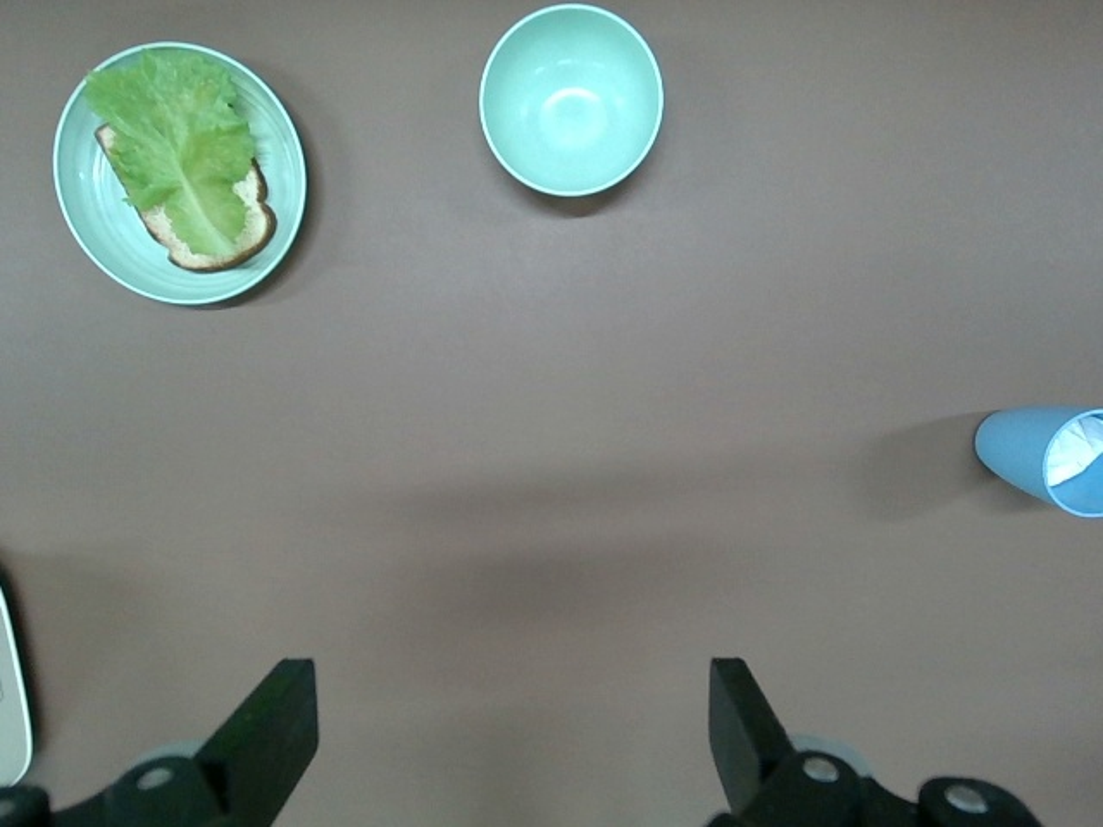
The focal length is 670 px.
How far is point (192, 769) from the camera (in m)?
0.108
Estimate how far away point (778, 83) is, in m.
0.540
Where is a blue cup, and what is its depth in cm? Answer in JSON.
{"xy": [1043, 448], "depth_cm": 48.6}
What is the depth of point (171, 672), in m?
0.614
